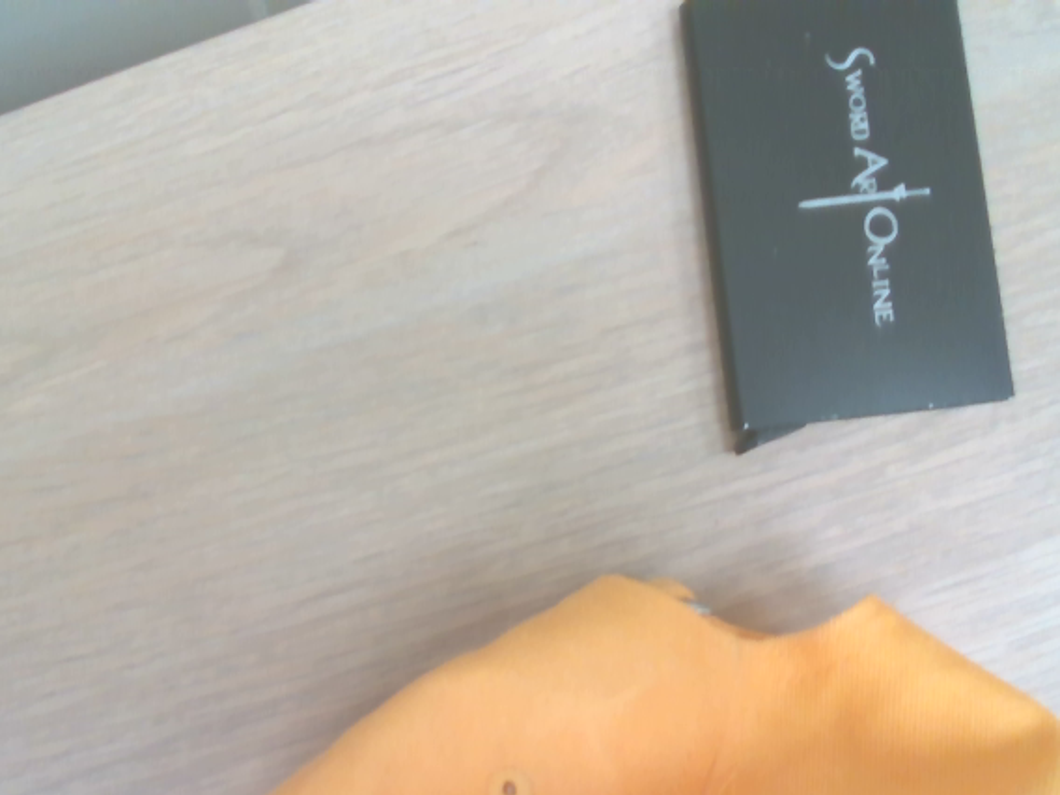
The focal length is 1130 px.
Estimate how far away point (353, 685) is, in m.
0.24
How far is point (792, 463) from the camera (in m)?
0.24
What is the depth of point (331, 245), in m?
0.24
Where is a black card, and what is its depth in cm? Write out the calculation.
Location: (846, 213)
Opposite edges: (706, 226), (983, 189)
Size in the image = √((983 - 706)² + (226 - 189)²) = 279 px
Physical size ≈ 5.9 cm
Distance = focal length · physical size / size in the image = 1130 · 5.9 / 279 = 23.9 cm
